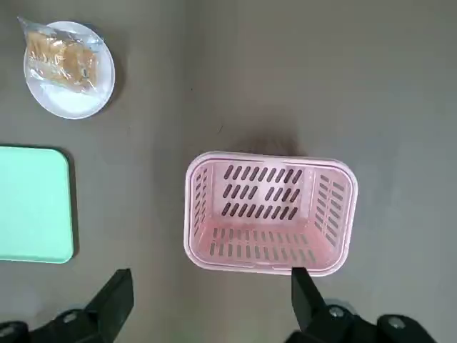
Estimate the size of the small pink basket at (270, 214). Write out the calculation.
True size ~ 27.6 cm
Opposite edges: (185, 208), (352, 220)
Size in the image = sqrt((352 - 185)**2 + (220 - 208)**2) = 167 px
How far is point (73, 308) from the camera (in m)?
0.670
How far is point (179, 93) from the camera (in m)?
0.565
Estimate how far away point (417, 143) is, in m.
0.566
